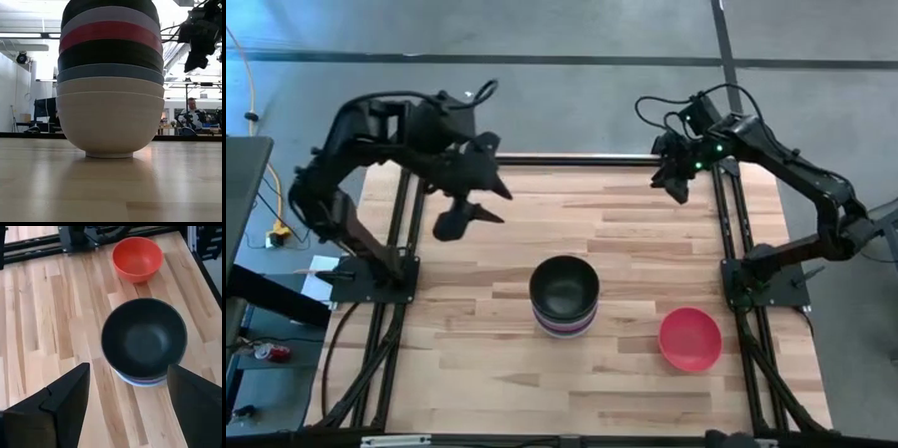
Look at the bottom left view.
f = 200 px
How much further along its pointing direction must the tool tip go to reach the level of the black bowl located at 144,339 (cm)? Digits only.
28.0

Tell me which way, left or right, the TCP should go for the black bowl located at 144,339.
right

